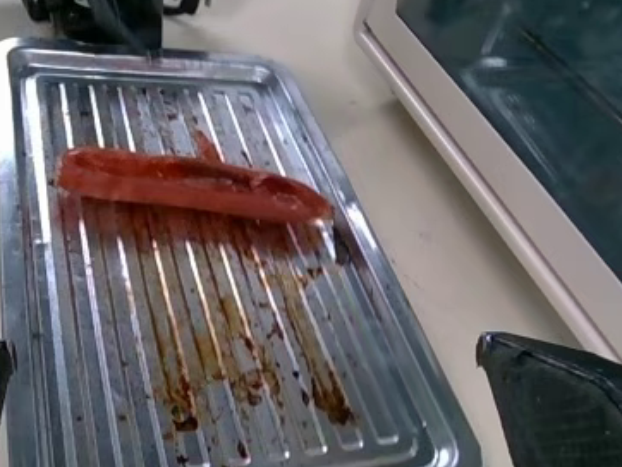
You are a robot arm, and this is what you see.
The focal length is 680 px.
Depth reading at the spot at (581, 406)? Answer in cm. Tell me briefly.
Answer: Approximately 8.0 centimetres.
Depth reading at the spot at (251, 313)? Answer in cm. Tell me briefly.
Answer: Approximately 24.4 centimetres.
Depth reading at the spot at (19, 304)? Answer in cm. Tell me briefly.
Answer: Approximately 21.0 centimetres.
